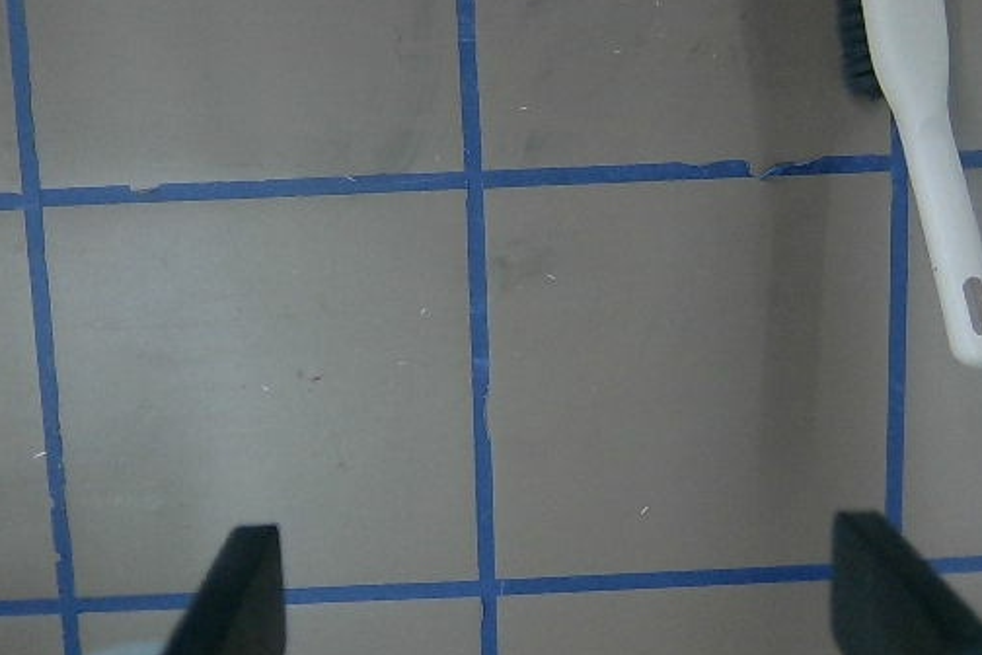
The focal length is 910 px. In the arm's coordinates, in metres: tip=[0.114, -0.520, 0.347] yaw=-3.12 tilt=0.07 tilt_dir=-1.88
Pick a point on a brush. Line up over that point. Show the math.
Brush: pixel (893, 14)
Spot straight below the gripper: (497, 290)
Offset right in the image ≈ 0.196 m
Offset up in the image ≈ 0.139 m
Image right, in the arm's axes = (cos(yaw), sin(yaw)) = (cos(-3.12), sin(-3.12)) = (-1.000, -0.022)
Image up, in the arm's axes = (-sin(yaw), cos(yaw)) = (0.022, -1.000)
Move = offset right × image right + offset up × image up = 0.196 × (-1.000, -0.022) + 0.139 × (0.022, -1.000) = (-0.193, -0.143) m
Target = tip + move = (0.114, -0.520) + (-0.193, -0.143) = (-0.079, -0.663) m
Distance to move = √((-0.193)² + (-0.143)²) = 0.240 m
Lined up to begin with (within 0.02 m)? 0.240 ≥ 0.02, so no
